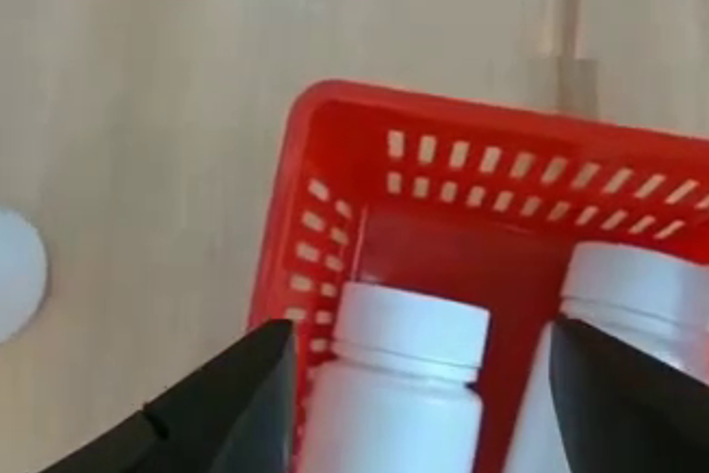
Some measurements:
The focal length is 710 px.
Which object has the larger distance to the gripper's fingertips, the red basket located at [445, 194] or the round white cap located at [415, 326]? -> red basket
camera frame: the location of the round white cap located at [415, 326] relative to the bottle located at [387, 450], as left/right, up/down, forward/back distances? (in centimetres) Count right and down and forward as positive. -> 0.6, -2.6, 0.4
